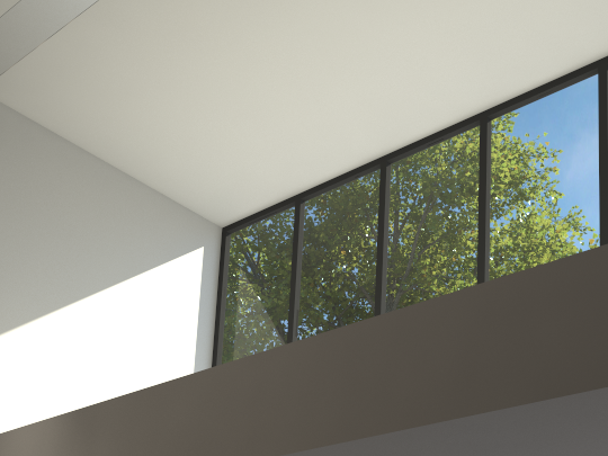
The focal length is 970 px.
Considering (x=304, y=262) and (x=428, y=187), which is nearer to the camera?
(x=428, y=187)

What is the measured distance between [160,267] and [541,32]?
3.38 metres

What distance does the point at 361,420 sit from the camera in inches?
148

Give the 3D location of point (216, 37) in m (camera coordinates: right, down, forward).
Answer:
(-0.55, -1.14, 6.80)

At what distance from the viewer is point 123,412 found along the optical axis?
4.86 metres

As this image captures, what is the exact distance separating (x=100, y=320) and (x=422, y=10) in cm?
313

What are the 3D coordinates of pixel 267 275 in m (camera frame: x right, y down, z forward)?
(-0.30, 0.38, 8.23)

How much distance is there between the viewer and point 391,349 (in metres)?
3.80

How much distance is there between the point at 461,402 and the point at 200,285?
17.0 ft

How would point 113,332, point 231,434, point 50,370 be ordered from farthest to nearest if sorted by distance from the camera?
point 113,332, point 50,370, point 231,434

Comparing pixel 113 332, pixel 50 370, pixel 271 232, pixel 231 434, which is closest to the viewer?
pixel 231 434

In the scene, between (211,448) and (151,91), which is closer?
(211,448)

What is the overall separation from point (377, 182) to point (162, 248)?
184 centimetres

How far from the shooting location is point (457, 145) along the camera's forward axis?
24.1ft

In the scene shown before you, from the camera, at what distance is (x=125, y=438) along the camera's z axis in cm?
476

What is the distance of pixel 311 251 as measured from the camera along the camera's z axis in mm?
7967

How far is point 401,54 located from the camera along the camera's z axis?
22.4ft

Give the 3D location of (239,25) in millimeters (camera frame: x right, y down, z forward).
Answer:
(-398, -1189, 6689)

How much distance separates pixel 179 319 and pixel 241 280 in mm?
650

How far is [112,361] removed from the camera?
7.46 m

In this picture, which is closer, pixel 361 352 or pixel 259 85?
pixel 361 352

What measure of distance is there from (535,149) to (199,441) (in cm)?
348

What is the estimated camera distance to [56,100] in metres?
7.45
